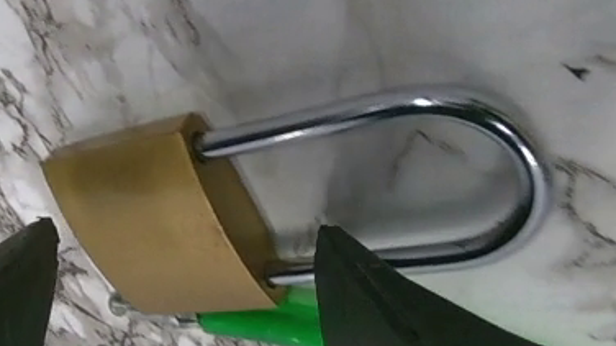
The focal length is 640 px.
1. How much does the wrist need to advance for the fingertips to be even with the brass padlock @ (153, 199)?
Roughly 1.0 cm.
